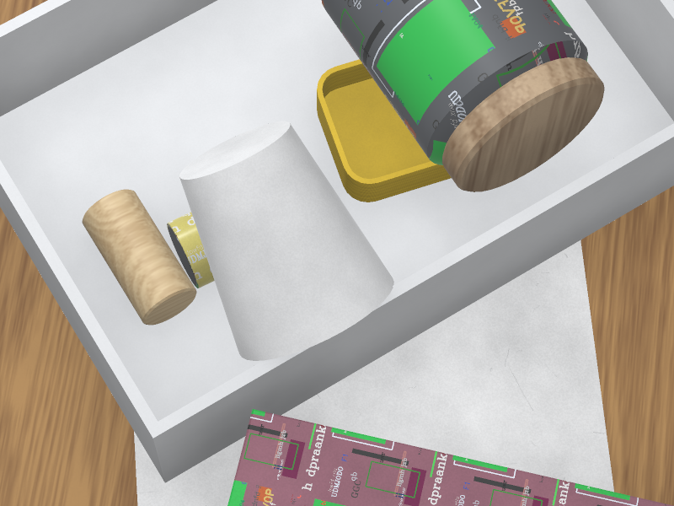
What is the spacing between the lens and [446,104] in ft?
2.882

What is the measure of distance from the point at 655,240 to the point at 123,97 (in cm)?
26.1

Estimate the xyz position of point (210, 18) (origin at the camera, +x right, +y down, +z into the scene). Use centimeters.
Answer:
(-6.2, -11.4, 99.5)

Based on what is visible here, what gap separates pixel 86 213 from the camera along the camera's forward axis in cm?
93.4

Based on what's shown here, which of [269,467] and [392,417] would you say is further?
[392,417]

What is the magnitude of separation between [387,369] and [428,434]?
36mm

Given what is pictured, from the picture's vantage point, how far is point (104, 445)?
923 millimetres

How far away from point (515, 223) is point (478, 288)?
6.0 cm

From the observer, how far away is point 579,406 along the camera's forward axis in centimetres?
93.1

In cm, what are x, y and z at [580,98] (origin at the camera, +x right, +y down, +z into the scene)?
(10.6, -6.7, 89.3)

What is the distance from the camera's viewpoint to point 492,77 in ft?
2.855

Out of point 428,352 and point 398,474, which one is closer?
point 398,474

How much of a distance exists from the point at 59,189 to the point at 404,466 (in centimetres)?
22.3

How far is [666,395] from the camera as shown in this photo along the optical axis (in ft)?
3.065

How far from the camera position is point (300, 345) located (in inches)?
33.38

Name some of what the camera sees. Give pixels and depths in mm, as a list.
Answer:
- cup [280,244]: 840 mm
- cylinder [139,256]: 921 mm

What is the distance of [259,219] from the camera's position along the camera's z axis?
839 mm

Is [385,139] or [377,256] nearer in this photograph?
[377,256]
